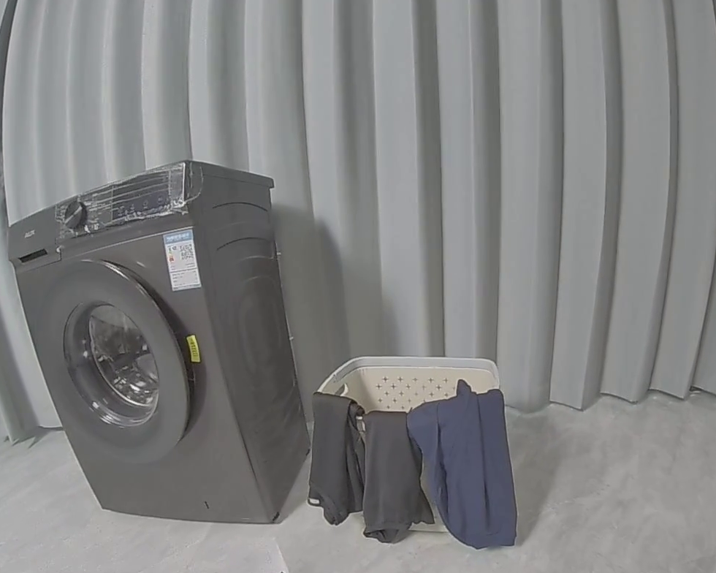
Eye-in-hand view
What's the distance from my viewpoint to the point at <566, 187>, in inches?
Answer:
44.4 in.
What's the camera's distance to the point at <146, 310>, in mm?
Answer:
736 mm.
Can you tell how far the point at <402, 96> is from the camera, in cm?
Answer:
113.1 cm.
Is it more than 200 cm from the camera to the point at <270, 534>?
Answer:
Nope.
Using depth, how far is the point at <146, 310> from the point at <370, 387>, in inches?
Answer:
21.9 in.
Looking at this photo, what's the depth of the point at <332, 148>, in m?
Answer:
1.173 m.
